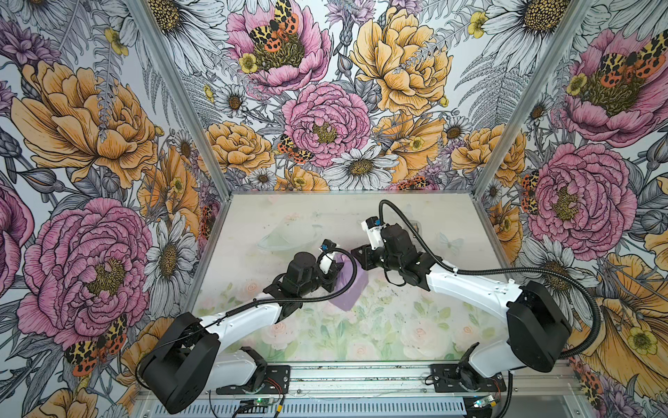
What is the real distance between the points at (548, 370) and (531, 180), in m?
0.72
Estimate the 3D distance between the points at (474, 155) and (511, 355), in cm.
86.0
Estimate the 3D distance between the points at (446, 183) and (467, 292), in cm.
84.3
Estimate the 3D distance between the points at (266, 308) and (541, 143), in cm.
100.8
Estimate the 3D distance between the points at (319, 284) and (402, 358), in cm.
34.7
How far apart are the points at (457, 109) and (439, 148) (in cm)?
17.2
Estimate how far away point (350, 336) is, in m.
0.84
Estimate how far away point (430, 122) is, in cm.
102.7
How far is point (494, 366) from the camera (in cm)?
58.4
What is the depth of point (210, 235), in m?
1.15
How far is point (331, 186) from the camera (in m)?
1.28
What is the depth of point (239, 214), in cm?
117.0
